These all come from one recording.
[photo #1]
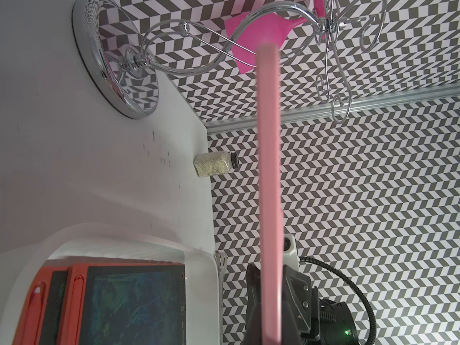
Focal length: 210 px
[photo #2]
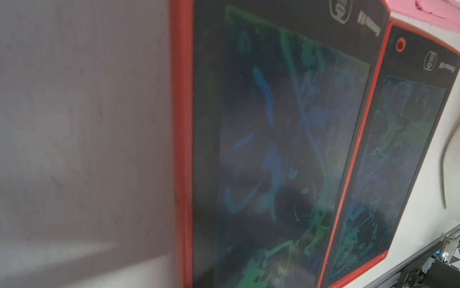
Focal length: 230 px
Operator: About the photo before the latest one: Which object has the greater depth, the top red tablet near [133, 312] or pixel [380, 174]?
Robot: Pixel [380, 174]
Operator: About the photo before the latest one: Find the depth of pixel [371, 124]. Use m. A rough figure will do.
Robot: 0.69 metres
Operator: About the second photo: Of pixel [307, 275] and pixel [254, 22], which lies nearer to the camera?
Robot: Pixel [254, 22]
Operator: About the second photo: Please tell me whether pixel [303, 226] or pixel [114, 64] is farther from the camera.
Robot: Pixel [303, 226]
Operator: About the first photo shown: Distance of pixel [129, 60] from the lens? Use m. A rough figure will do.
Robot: 0.36 metres
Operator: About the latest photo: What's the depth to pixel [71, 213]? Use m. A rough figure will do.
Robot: 0.09 metres
